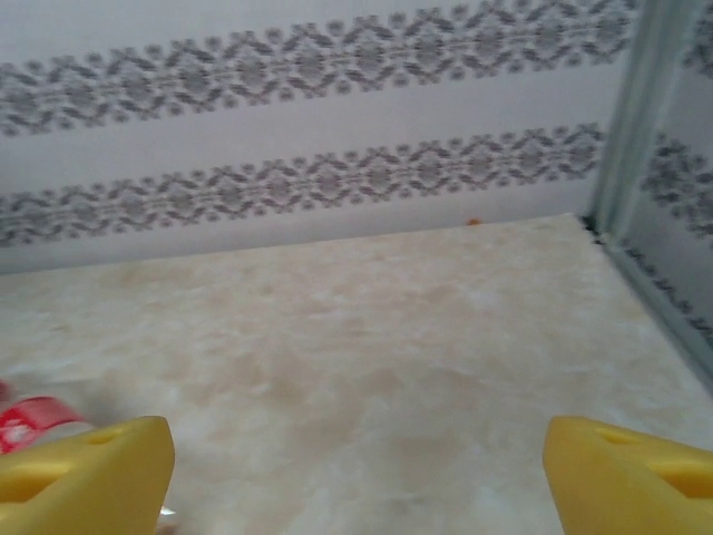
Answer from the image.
How far ahead, along the approach direction, is the red label seen at column 30, row 417 from the gripper fingers?
16.5 cm

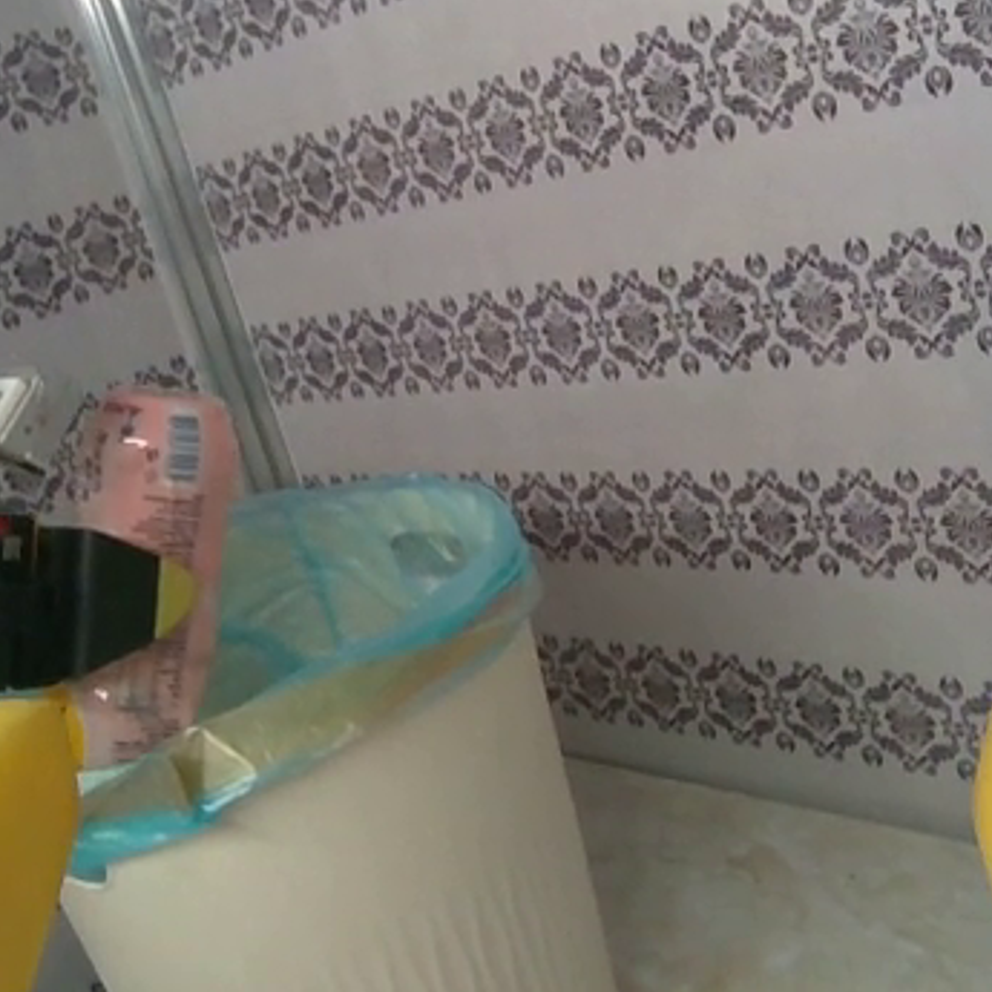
How far ahead, along the approach direction, is the round cream-white bin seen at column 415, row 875 from the gripper fingers?
24.7 cm

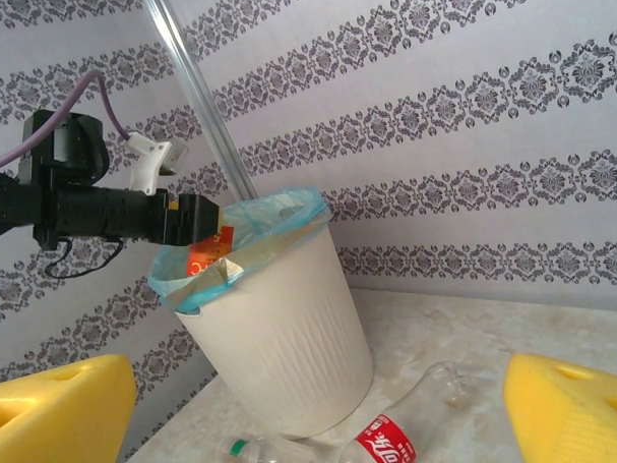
How far ahead, along the approach direction, is the red-labelled bottle from the gripper fingers?
23.3 cm

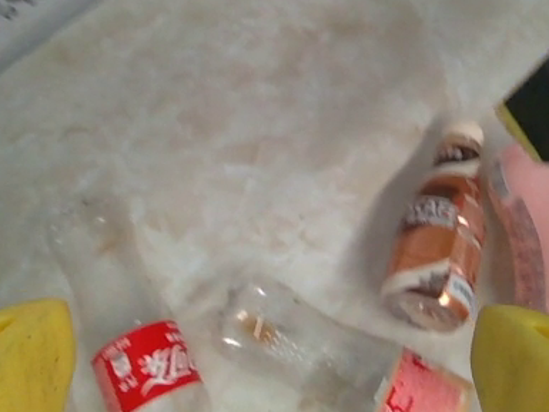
How far ahead, along the approach direction, is the pink-labelled bottle seen at column 156, row 399 from the gripper fingers?
16.2 cm

